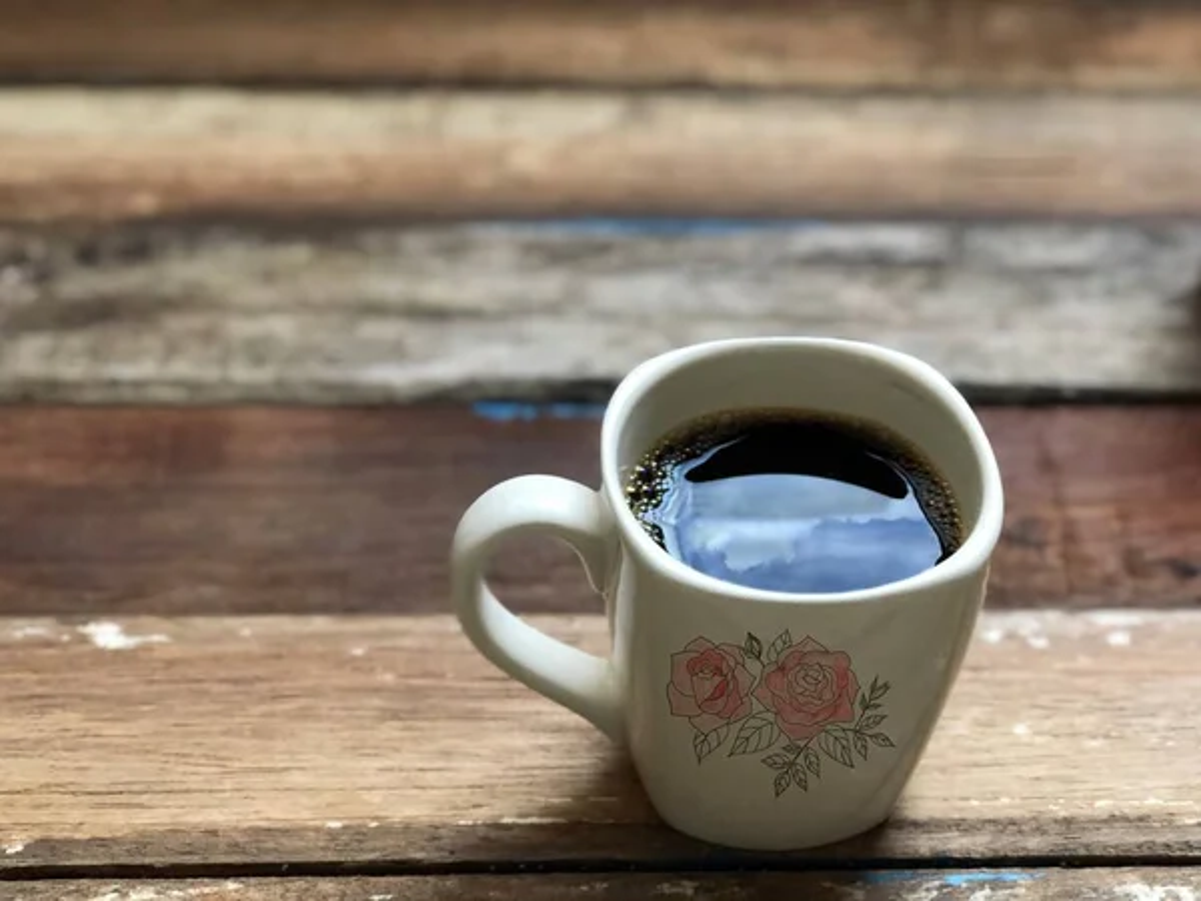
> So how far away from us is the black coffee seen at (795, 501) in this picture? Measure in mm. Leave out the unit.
569
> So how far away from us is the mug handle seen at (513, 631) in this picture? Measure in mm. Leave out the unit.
562
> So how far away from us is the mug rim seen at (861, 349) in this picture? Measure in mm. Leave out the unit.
569
